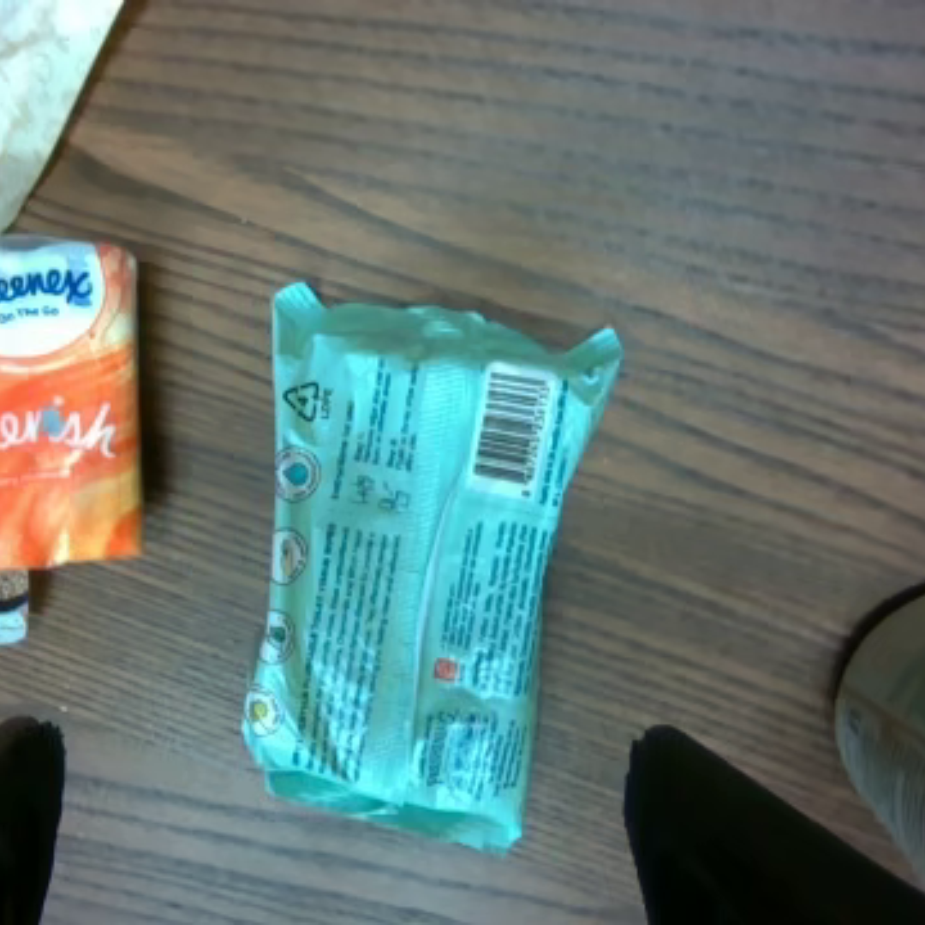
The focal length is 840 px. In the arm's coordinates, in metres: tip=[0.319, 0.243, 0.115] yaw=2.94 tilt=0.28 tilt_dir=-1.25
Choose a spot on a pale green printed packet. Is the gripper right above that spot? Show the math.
Pale green printed packet: pixel (440, 414)
Where the gripper would land: (413, 535)
Offset right in the picture: about 0.006 m
Offset up in the picture: about 0.027 m
Picture right, in the arm's axes = (cos(yaw), sin(yaw)) = (cos(2.94), sin(2.94)) = (-0.980, 0.200)
Picture up, in the arm's axes = (-sin(yaw), cos(yaw)) = (-0.200, -0.980)
Move = offset right * picture right + offset up * picture up = 0.006 * (-0.980, 0.200) + 0.027 * (-0.200, -0.980) = (-0.011, -0.025) m
New position = tip + move = (0.319, 0.243) + (-0.011, -0.025) = (0.308, 0.218) m
Length of the move = sqrt((-0.011)^2 + (-0.025)^2) = 0.027 m
Lined up (within 0.02 m)? 0.027 >= 0.02, so no
